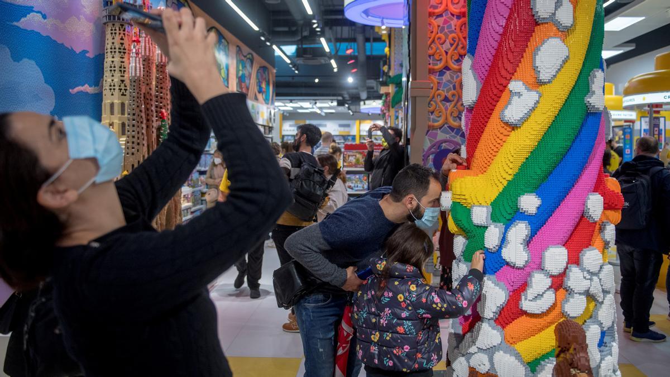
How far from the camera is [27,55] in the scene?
348 cm

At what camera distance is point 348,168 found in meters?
8.77

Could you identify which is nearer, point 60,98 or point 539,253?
point 539,253

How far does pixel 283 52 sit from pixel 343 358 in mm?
11161

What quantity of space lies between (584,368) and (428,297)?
32.1 inches

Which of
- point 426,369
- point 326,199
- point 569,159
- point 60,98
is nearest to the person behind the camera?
point 569,159

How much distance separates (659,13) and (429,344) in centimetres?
1004

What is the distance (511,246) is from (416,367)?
720 millimetres

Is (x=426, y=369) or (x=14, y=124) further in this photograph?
(x=426, y=369)

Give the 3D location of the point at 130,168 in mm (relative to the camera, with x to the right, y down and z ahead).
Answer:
(-1239, -118, 3111)

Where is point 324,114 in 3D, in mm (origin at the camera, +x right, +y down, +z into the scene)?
(-610, -4162, 28797)

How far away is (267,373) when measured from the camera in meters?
3.64

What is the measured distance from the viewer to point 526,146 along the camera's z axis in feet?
5.54

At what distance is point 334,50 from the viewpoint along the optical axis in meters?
18.3

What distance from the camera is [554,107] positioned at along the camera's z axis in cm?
167

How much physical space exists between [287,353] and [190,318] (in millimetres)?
3279

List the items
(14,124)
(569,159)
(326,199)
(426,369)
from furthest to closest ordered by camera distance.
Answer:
1. (326,199)
2. (426,369)
3. (569,159)
4. (14,124)

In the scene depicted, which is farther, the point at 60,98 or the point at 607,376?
the point at 60,98

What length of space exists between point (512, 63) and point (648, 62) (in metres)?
12.4

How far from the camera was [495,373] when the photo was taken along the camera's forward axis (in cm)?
173

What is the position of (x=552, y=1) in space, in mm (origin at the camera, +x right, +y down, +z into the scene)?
(695, -596, 1643)

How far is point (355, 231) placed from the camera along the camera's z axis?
2.19 meters

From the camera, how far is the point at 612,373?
177cm
